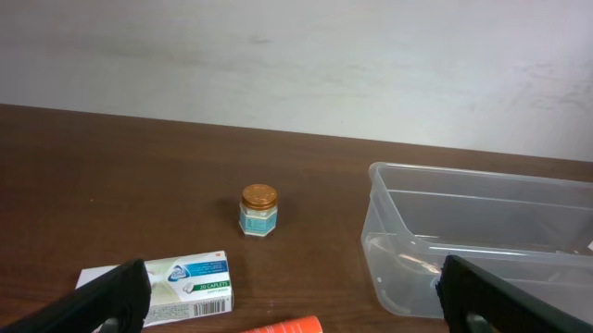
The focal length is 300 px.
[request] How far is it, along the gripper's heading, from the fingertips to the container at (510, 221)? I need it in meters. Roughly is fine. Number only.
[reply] 0.24
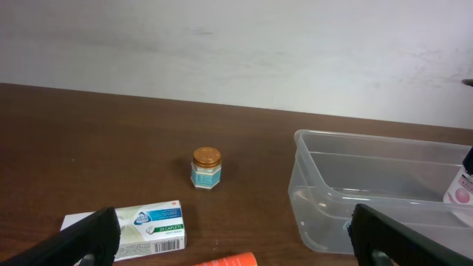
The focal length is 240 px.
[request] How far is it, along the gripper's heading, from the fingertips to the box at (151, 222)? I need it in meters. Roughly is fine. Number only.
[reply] 0.12
